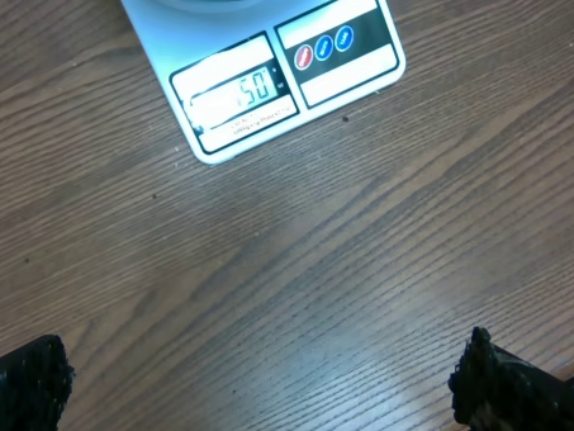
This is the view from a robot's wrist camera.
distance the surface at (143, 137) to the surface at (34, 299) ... 0.138 m
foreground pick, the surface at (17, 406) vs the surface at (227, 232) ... The surface at (17, 406)
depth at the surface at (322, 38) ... 0.263 m
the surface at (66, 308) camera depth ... 0.284 m
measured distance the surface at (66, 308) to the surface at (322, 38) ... 0.254 m
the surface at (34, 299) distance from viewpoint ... 0.282 m
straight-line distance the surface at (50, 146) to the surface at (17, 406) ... 0.241 m
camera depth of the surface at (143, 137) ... 0.278 m
